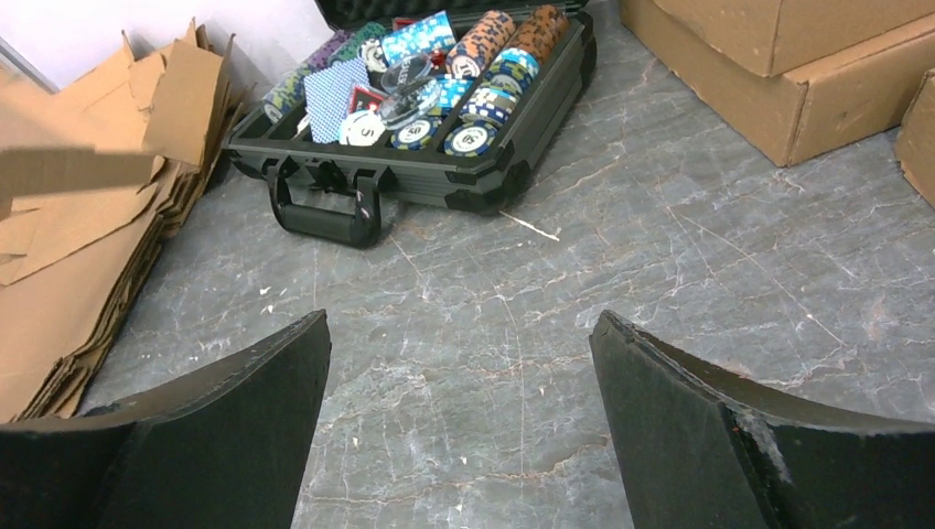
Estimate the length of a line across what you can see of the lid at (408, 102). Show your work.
True size ≈ 5.5 cm
Opposite edges: (381, 118), (439, 85)
Size in the image = √((439 - 381)² + (118 - 85)²) = 67 px
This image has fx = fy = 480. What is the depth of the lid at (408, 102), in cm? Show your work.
Depth = focal length × true size / size in the image = 480 × 5.5 / 67 = 39.4 cm
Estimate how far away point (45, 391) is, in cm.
38.6
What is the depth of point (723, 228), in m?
0.29
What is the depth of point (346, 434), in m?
0.30
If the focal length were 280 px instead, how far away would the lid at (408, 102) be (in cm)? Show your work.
Depth = focal length × true size / size in the image = 280 × 5.5 / 67 = 23.0 cm
